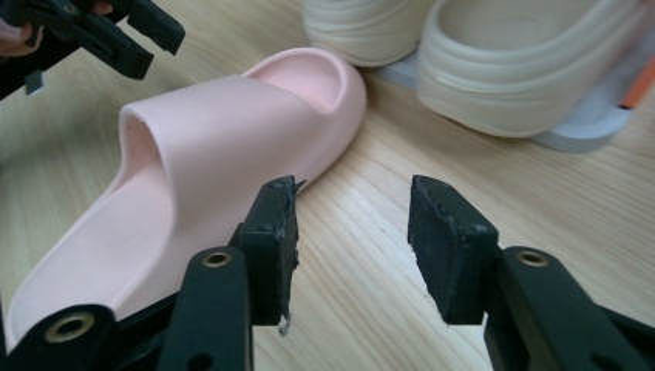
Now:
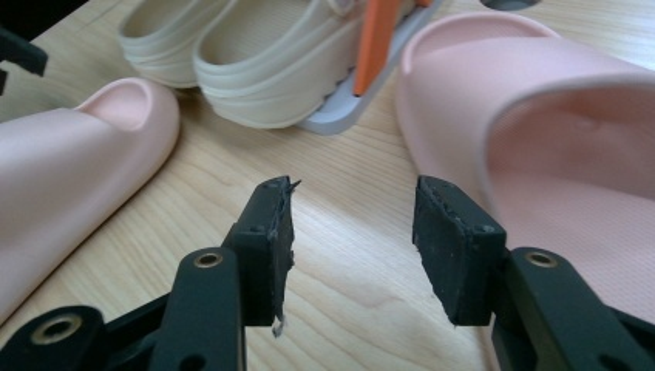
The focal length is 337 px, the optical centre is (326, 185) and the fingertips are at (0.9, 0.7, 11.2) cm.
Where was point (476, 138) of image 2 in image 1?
out of view
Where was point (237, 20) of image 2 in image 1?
out of view
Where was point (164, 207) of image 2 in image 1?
[344, 209]
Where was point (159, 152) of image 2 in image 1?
[345, 142]
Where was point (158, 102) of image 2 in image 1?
[351, 82]
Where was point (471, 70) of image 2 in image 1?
out of view
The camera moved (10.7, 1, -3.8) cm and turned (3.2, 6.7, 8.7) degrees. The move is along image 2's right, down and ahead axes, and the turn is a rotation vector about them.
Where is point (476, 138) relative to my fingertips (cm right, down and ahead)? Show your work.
Same point in image 1: out of view, so can't triangulate
Estimated depth ≈ 12.7 cm
Right of the camera = (x - centre x) · depth / focal length = (476 - 326) · 12.7 / 337 = 5.7 cm
Down from the camera = (y - centre y) · depth / focal length = (138 - 185) · 12.7 / 337 = -1.8 cm
Offset = (right, down, depth) - fingertips = (5.7, -1.8, 12.7) - (0.9, 0.7, 11.2) = (4.8, -2.5, 1.5) cm
Between the fingers? no
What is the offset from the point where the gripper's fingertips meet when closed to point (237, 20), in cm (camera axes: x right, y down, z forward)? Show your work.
Same point in image 1: out of view, so can't triangulate
Estimated depth ≈ 24.4 cm
Right of the camera = (x - centre x) · depth / focal length = (237 - 326) · 24.4 / 337 = -6.4 cm
Down from the camera = (y - centre y) · depth / focal length = (20 - 185) · 24.4 / 337 = -11.9 cm
Offset = (right, down, depth) - fingertips = (-6.4, -11.9, 24.4) - (0.9, 0.7, 11.2) = (-7.3, -12.6, 13.2) cm
Between the fingers? no
